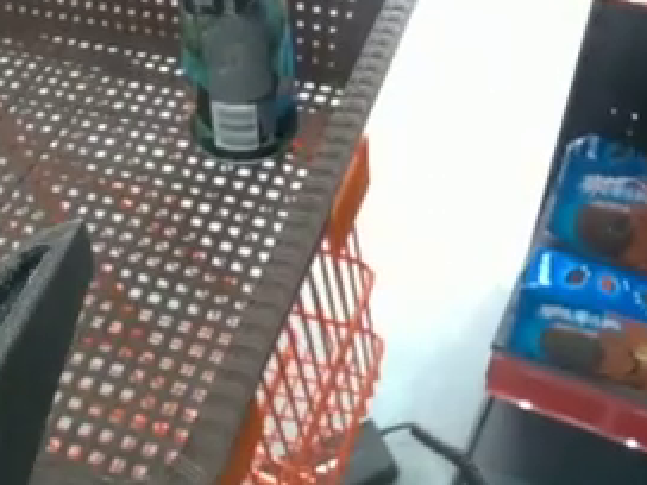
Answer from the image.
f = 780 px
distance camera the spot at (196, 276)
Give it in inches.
~16.1 inches.

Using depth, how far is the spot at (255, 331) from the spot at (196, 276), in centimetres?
~12.2 centimetres.

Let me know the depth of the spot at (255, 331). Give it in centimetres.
~29.5 centimetres.

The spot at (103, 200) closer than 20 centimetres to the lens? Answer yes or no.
No.

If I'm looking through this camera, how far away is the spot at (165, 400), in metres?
~0.362 metres.

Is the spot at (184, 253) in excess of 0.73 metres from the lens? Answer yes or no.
No.

